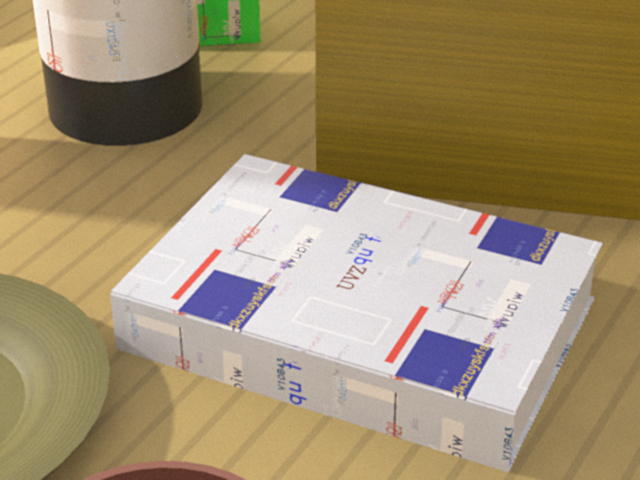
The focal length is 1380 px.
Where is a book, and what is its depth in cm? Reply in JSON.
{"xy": [363, 306], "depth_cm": 58.6}
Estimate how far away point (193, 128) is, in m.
0.77
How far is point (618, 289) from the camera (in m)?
0.65
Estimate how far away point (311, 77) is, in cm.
81.9
